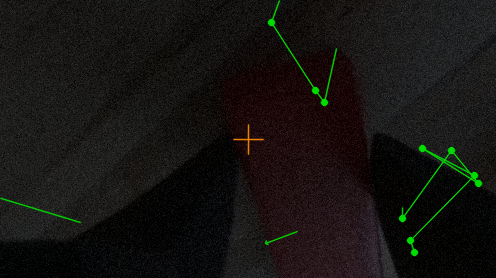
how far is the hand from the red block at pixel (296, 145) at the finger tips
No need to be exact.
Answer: 2 centimetres
